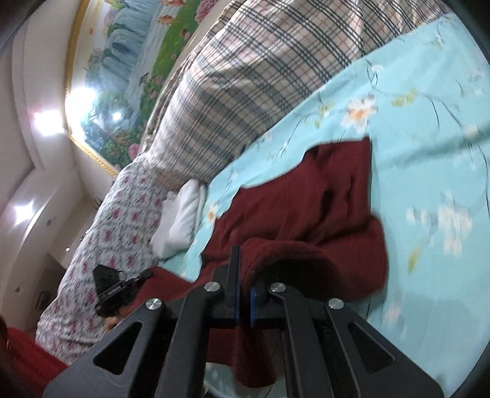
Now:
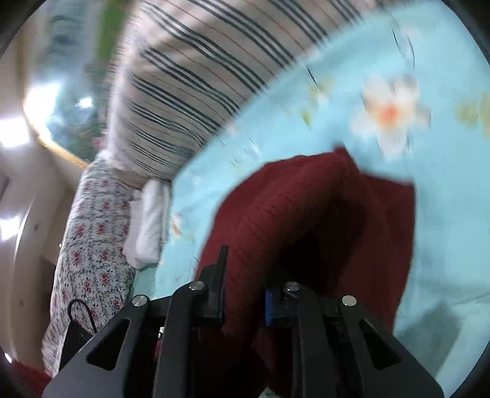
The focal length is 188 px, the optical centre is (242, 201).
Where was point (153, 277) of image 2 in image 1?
[183, 259]
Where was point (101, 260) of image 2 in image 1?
[131, 243]
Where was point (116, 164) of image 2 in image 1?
[159, 163]
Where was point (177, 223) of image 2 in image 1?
[214, 210]
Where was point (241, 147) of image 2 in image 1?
[274, 147]
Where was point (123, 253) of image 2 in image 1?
[150, 243]
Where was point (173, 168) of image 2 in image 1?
[212, 170]
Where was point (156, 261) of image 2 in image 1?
[188, 245]
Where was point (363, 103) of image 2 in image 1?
[347, 111]
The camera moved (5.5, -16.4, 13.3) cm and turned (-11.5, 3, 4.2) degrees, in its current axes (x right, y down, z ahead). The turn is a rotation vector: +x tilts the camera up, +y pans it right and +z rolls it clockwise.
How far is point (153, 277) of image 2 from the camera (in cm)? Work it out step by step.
In image 1: (183, 259)
Lens distortion: too large to triangulate
Estimated depth ~ 58.9 cm
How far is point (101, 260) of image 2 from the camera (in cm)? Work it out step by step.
In image 1: (131, 243)
Lens distortion: too large to triangulate
Estimated depth ~ 59.0 cm
